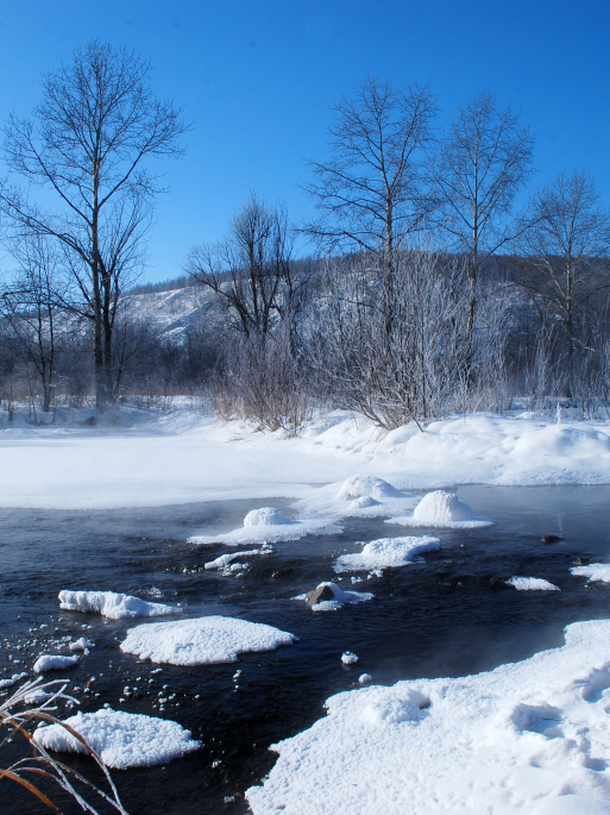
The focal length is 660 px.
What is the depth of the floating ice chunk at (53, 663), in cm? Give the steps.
Edge pixels: (33, 663), (77, 663)
Actual span ≈ 21.6 cm
Span in pixels = 77 − 33 = 44 px
Distance from the camera = focal length × actual span / span in pixels = 660 × 21.6 / 44 = 324.0 cm
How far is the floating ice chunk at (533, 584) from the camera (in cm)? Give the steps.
Edge pixels: (507, 584), (553, 584)
Actual span ≈ 32.5 cm
Span in pixels = 553 − 507 = 46 px
Distance from the camera = focal length × actual span / span in pixels = 660 × 32.5 / 46 = 466.3 cm
